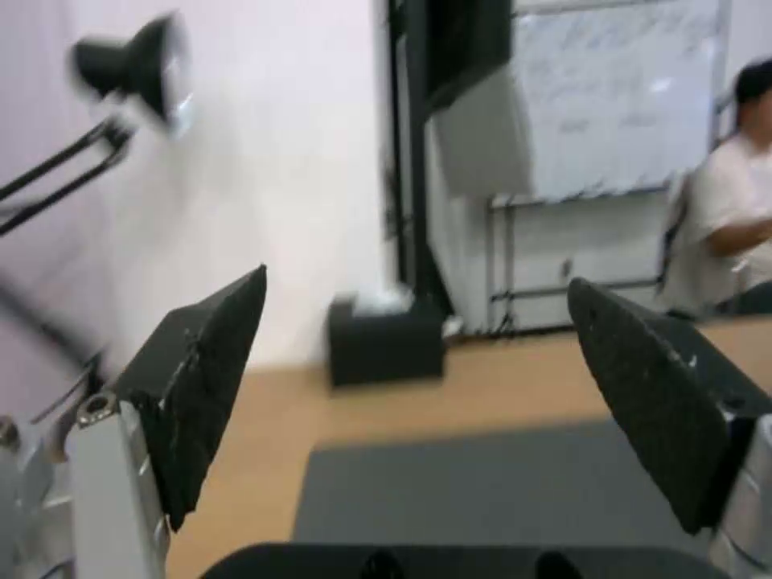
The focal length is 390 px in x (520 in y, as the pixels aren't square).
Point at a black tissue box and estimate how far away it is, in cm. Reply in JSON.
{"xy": [392, 346], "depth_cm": 64.5}
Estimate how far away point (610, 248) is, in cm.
308.6
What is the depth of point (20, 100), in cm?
65.0
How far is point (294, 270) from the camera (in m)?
0.745
